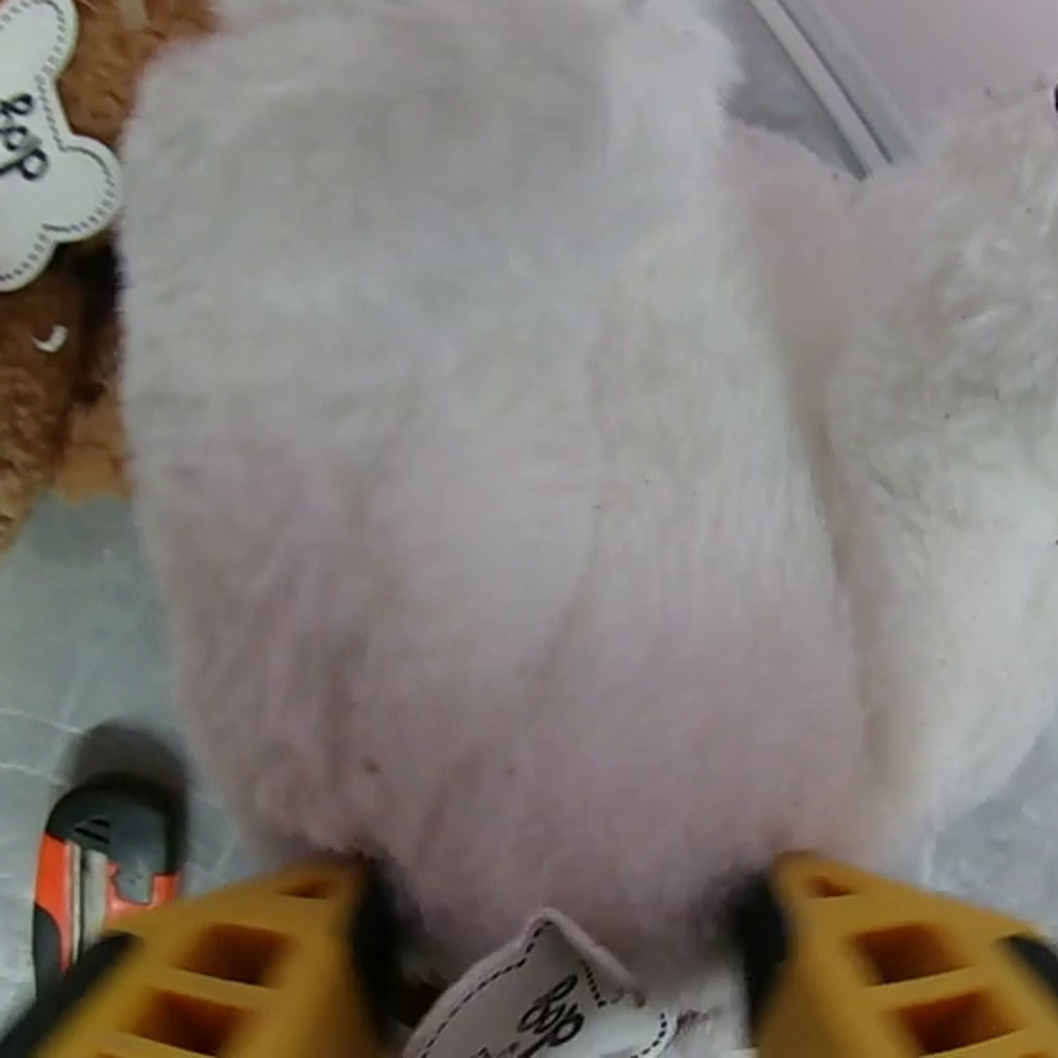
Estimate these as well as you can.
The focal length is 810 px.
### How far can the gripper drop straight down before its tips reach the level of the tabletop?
0.096 metres.

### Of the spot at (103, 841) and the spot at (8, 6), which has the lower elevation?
The spot at (103, 841).

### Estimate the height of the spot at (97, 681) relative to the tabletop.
0.000 metres.

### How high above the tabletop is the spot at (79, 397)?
0.032 metres.

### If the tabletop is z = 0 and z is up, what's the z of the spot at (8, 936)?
0.000 metres.

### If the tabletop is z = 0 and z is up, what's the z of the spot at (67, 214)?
0.066 metres.

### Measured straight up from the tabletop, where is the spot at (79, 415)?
0.031 metres.

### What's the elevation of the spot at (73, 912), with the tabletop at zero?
0.017 metres.

